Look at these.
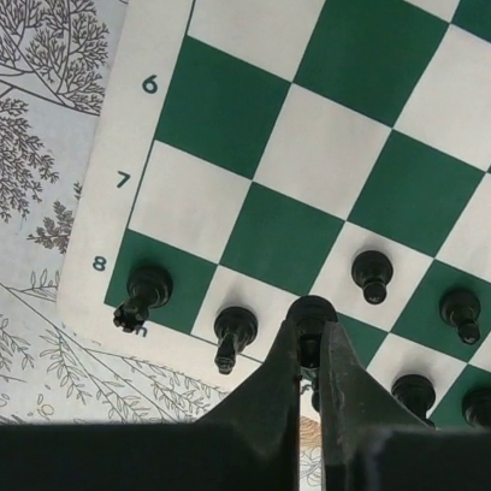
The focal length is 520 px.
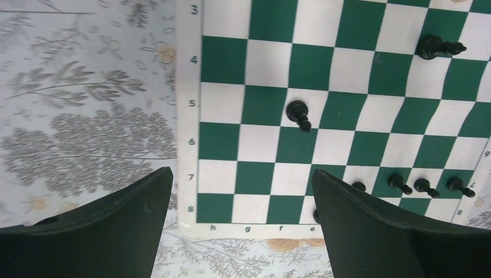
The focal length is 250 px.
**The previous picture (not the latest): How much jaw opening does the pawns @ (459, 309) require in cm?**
Around 1.4 centimeters, I'd say.

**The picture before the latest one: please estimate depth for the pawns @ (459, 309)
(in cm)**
It's 20.0 centimeters away.

